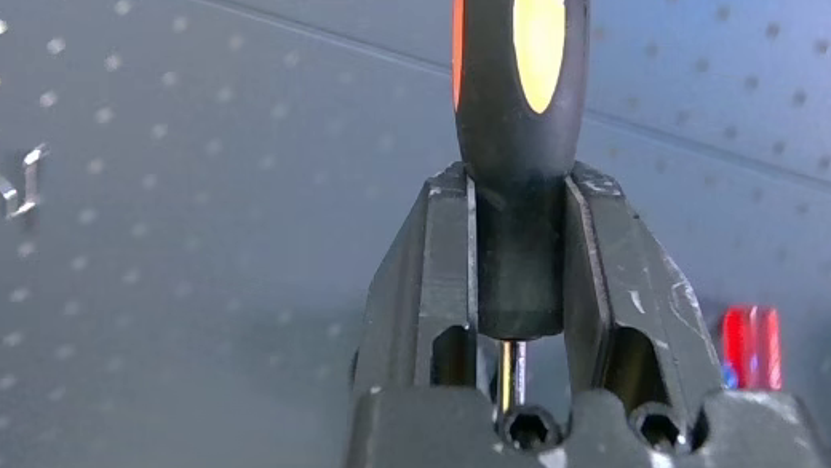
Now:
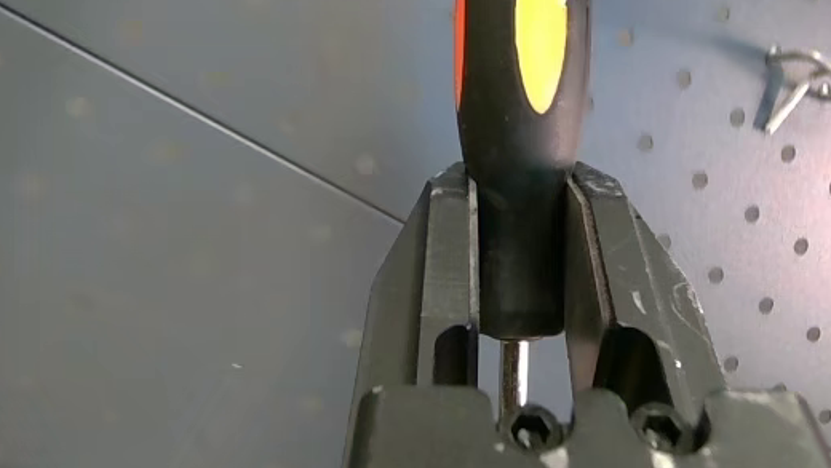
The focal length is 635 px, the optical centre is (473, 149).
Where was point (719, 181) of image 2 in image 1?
out of view
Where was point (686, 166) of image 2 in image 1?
[807, 46]
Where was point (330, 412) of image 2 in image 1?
hidden
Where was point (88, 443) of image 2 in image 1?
hidden
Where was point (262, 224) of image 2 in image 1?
hidden
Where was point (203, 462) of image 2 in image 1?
hidden
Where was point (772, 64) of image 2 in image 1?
out of view
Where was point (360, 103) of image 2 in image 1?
hidden
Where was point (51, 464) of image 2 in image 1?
hidden
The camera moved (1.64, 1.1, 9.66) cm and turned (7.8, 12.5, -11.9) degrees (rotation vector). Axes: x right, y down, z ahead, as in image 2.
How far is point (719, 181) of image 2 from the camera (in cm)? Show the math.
Match in image 1: out of view, so can't triangulate
Estimated depth ≈ 21.3 cm
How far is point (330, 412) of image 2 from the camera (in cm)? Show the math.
Match in image 1: hidden, so can't triangulate
Estimated depth ≈ 19.1 cm
